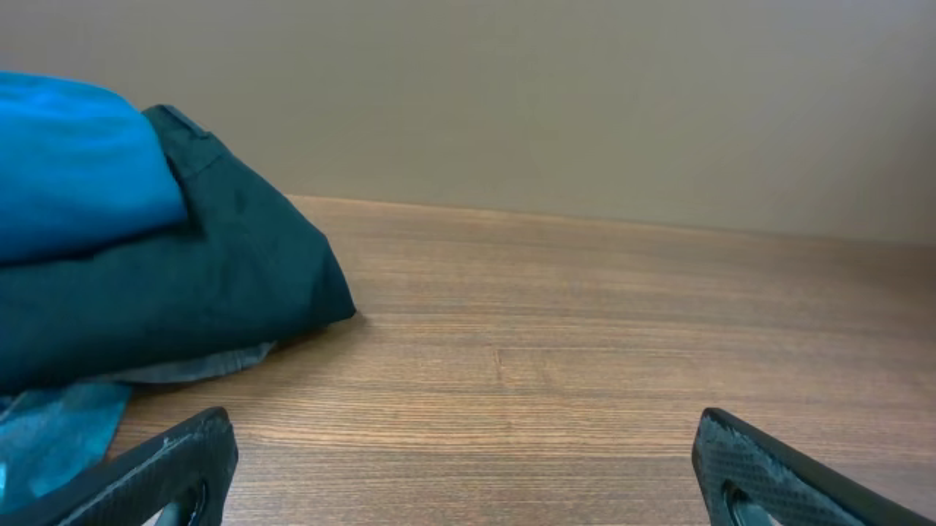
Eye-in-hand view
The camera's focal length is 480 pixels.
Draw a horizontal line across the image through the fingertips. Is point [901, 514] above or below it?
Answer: below
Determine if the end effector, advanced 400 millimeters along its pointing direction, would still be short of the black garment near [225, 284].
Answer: no
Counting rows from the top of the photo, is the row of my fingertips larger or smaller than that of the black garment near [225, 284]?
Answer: larger
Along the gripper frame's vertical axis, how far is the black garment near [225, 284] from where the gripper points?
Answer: 7.0 centimeters down
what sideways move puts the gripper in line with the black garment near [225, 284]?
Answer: 15.2 centimeters to the left
